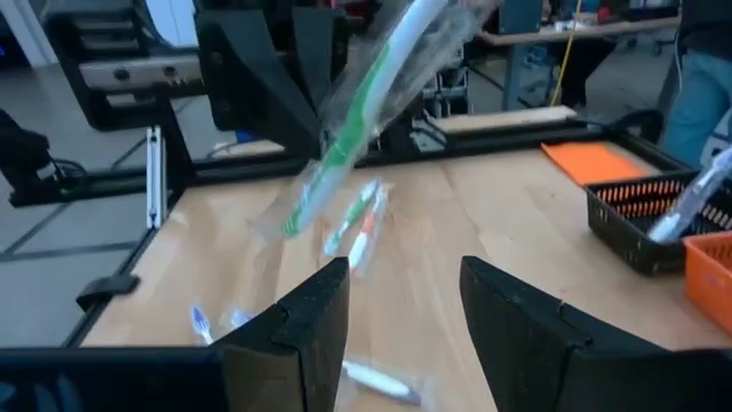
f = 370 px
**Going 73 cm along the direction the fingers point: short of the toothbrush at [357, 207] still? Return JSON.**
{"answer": false}

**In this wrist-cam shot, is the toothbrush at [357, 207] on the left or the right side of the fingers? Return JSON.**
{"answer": "left"}

